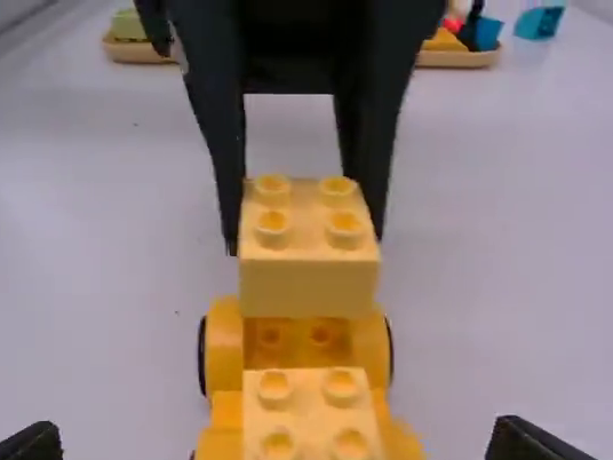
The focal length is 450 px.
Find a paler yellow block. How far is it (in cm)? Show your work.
Location: (308, 245)
Endpoints: (239, 246), (377, 246)
Apparent size = 377 - 239 = 138 px
Actual size ~ 3.2 cm
Distance from the camera = focal length * actual size / apparent size = 450 * 3.2 / 138 = 10.4 cm
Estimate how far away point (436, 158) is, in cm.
28.4
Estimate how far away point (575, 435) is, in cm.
14.5
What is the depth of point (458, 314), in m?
0.18
